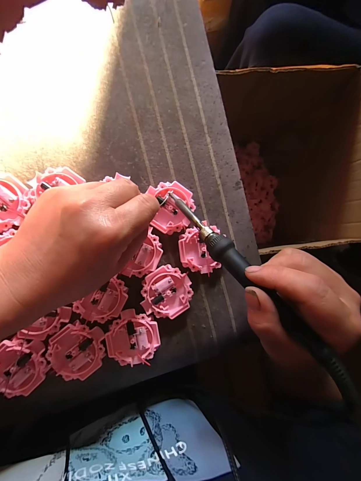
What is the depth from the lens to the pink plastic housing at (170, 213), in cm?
25.1
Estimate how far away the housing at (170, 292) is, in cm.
24.8
